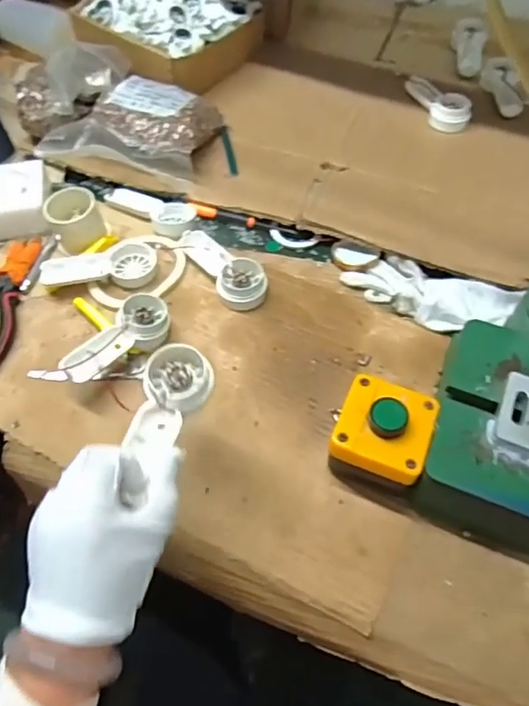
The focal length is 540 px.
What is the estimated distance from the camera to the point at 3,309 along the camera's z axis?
20.60 inches

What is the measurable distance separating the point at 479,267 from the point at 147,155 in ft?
1.245

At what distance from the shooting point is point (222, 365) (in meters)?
0.496

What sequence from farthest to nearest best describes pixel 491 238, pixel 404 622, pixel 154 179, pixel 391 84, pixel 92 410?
1. pixel 391 84
2. pixel 154 179
3. pixel 491 238
4. pixel 92 410
5. pixel 404 622

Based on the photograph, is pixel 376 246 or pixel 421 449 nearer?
pixel 421 449

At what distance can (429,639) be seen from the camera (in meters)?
0.375

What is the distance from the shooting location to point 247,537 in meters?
0.413

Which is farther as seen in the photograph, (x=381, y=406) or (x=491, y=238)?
(x=491, y=238)

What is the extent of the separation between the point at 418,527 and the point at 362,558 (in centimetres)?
5.0

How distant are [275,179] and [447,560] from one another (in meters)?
0.440

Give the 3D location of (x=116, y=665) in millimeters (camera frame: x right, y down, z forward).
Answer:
(-91, 193, 331)

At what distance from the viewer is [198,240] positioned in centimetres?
56.7

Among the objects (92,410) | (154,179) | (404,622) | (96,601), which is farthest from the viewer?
(154,179)

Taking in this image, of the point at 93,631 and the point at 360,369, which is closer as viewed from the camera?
the point at 93,631

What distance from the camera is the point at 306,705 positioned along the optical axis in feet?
3.146

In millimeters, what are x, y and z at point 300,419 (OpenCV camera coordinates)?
(31, 58, 467)

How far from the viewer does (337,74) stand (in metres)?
0.751

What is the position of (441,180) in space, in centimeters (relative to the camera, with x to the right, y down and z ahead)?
(20.3, -19.7, 61.4)

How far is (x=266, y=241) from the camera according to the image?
0.586m

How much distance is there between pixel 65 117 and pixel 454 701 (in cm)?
67.8

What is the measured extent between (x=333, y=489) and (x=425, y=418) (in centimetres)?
9.4

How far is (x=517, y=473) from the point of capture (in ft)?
1.239

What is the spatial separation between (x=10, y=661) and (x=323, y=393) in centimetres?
29.7
